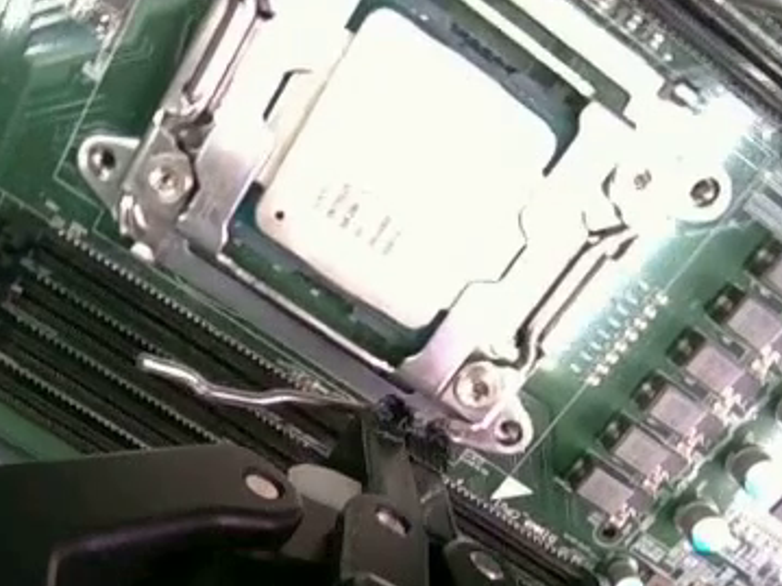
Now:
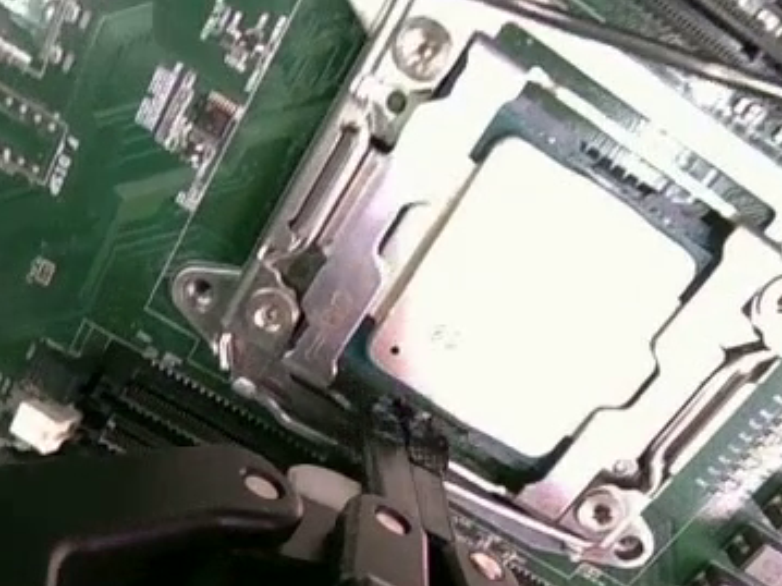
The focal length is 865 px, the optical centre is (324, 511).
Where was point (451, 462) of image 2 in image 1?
[337, 335]
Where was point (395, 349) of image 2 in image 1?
[279, 215]
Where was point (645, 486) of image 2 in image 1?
[520, 364]
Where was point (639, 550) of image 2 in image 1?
[519, 435]
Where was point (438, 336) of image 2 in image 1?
[321, 202]
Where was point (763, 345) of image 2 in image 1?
[624, 225]
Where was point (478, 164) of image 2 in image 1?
[353, 34]
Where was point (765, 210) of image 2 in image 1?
[622, 93]
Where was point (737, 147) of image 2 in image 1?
[594, 32]
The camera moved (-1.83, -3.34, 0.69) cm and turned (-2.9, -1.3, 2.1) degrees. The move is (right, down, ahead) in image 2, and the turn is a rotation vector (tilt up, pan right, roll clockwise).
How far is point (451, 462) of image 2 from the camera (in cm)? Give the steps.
Match in image 1: (337, 335)
Lens distortion: small
Corrected for the turn = (337, 335) rotated by (2.9, 1.3, -2.1) degrees = (350, 288)
Parallax in y = 288 - 462 = -174 px
Pixels from centre = 288 - 511 = -223 px
Depth = (focal length * move down - pixels from centre * move ahead) / parallax = (865 * (-3.34) - (-223) * 0.69) / (-174) = (-2889.1 - (-153.87)) / (-174) = -2735.23 / (-174) = 15.7 cm
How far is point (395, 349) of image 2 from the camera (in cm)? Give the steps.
Match in image 1: (279, 215)
Lens distortion: small
Corrected for the turn = (279, 215) rotated by (2.9, 1.3, -2.1) degrees = (286, 167)
Parallax in y = 167 - 349 = -182 px
Pixels from centre = 167 - 511 = -344 px
Depth = (focal length * move down - pixels from centre * move ahead) / parallax = (865 * (-3.34) - (-344) * 0.69) / (-182) = (-2889.1 - (-237.36)) / (-182) = -2651.74 / (-182) = 14.6 cm
